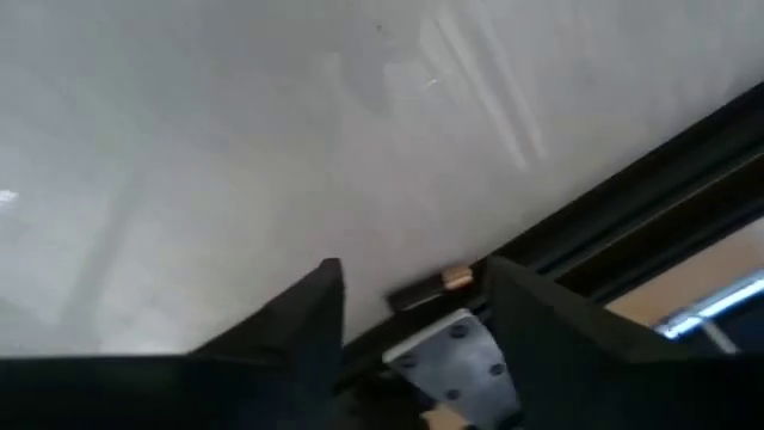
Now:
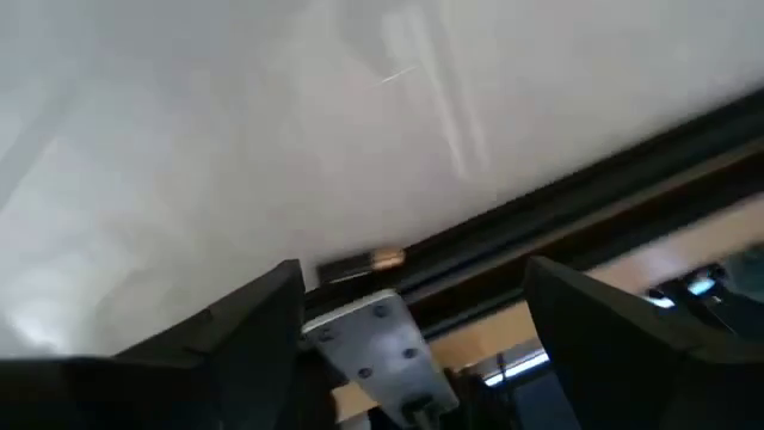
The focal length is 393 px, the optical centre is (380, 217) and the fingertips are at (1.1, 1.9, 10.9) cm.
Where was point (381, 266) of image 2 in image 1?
[453, 286]
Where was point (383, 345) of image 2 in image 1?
[467, 365]
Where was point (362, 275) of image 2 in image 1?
[434, 298]
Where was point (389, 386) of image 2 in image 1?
[481, 405]
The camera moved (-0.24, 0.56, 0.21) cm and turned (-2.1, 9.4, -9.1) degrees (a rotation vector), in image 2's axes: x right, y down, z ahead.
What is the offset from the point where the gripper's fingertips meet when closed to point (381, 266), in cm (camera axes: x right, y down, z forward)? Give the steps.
Match in image 1: (453, 286)
Lens distortion: small
Without the rotation = (453, 286) rotated by (2.1, -9.4, 9.1) degrees = (377, 276)
Parallax in y = 276 − 266 = 10 px
Pixels from centre = 276 − 217 = 59 px
Depth = (focal length × move down − pixels from centre × move ahead) / parallax = (393 × 0.56 − 59 × 0.21) / 10 = (220.08 − 12.39) / 10 = 207.69 / 10 = 20.8 cm
Right of the camera = (x − centre x) × depth / focal length = (381 − 380) × 20.8 / 393 = 0.1 cm
Down from the camera = (y − centre y) × depth / focal length = (266 − 217) × 20.8 / 393 = 2.6 cm
From the fingertips = (right, down, depth) − fingertips = (0.1, 2.6, 20.8) − (1.1, 1.9, 10.9) = (-1.0, 0.7, 9.9) cm
Would the fingertips close on that exact spot? no
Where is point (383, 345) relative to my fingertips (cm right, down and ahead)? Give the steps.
Match in image 1: (467, 365)
Lens distortion: small
Without the rotation = (467, 365) rotated by (2.1, -9.4, 9.1) degrees = (378, 353)
Parallax in y = 353 − 345 = 8 px, too small to triangulate
Depth by eye ≈ 23.1 cm
Right of the camera = (x − centre x) × depth / focal length = (383 − 380) × 23.1 / 393 = 0.2 cm
Down from the camera = (y − centre y) × depth / focal length = (345 − 217) × 23.1 / 393 = 7.5 cm
From the fingertips = (right, down, depth) − fingertips = (0.2, 7.5, 23.1) − (1.1, 1.9, 10.9) = (-0.9, 5.6, 12.2) cm
Would the fingertips close on that exact spot? no
